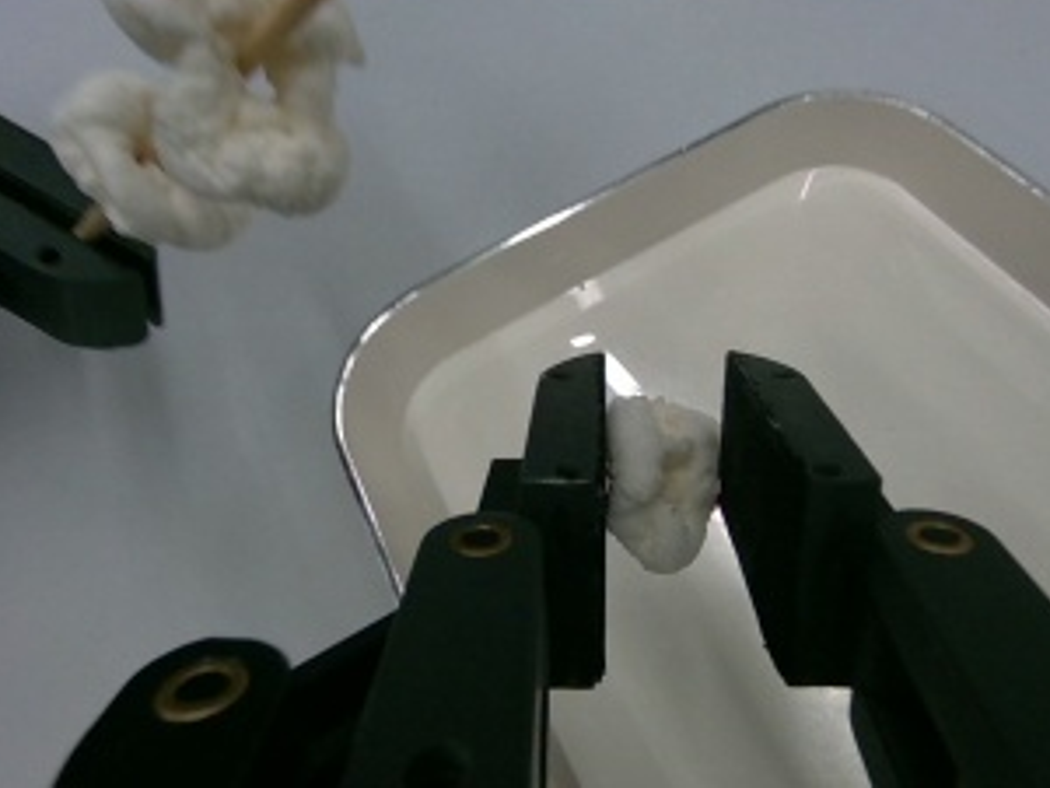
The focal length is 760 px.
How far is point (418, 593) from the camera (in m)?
0.061
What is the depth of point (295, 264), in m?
0.206
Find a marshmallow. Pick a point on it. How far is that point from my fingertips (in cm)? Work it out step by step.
Where the fingertips would meet: at (660, 411), depth ~ 11.2 cm
Marshmallow: at (659, 432), depth ~ 9.1 cm
Ahead = object depth - fingertip depth = 9.1 - 11.2 = -2.1 cm
Right of the fingertips ~ -0.2 cm
Down from the fingertips ~ 0.1 cm
Distance = sqrt(ahead**2 + right**2 + down**2) = sqrt((-2.1)**2 + (-0.2)**2 + 0.1**2) = 2.1 cm
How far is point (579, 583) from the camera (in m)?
0.075
